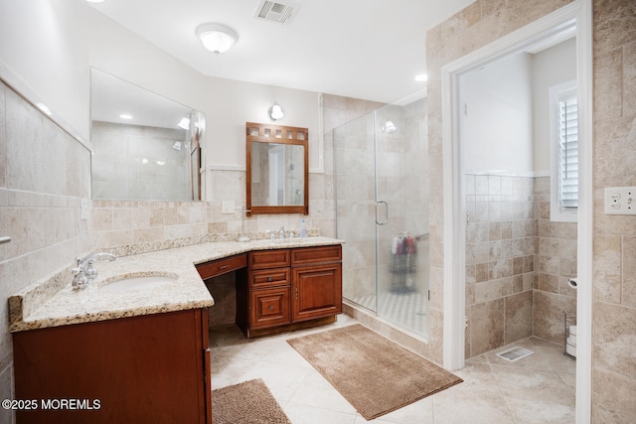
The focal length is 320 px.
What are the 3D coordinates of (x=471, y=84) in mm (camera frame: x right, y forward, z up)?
(1152, 2404, 954)

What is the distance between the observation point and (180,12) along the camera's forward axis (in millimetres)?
2029

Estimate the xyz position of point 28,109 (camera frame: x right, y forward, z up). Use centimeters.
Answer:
(-96, 106, 34)

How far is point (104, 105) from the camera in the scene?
2.14m

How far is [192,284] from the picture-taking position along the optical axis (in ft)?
4.62

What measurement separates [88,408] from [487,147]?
9.00 feet

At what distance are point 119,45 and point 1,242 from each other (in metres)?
1.90

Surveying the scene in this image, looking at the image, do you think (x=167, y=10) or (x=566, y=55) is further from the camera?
(x=566, y=55)

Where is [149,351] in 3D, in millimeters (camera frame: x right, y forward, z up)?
(-560, 1066, -463)

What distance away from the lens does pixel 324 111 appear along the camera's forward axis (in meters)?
3.53

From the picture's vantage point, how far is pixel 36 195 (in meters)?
1.11

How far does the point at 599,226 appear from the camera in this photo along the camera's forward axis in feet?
4.56

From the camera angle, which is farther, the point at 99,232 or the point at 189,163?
the point at 189,163

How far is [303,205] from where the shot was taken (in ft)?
11.1

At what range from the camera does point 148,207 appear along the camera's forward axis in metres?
2.45

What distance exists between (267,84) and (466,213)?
2237mm

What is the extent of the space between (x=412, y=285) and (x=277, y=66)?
234 cm

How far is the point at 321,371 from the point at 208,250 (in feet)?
3.97

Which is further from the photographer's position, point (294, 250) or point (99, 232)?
point (294, 250)

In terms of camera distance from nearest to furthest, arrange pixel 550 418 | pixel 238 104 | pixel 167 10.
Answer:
pixel 550 418 < pixel 167 10 < pixel 238 104

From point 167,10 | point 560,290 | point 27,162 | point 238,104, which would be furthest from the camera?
point 238,104

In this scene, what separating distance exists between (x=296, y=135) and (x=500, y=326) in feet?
8.19

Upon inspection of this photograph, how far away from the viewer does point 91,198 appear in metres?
2.09
